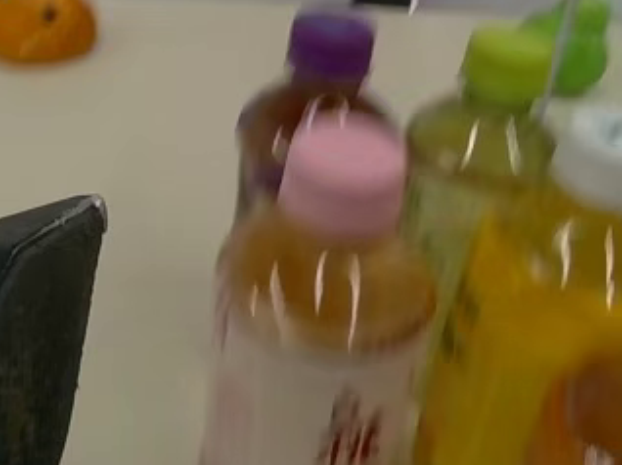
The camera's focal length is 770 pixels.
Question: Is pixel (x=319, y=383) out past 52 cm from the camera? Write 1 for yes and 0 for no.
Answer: 0

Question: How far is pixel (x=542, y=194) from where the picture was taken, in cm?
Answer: 22.4 cm

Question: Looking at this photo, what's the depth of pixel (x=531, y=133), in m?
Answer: 0.267 m

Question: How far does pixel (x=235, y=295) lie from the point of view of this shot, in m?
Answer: 0.212 m

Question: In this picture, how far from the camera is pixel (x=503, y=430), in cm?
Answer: 25.0 cm

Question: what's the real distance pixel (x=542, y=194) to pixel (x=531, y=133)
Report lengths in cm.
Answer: 5.0 cm

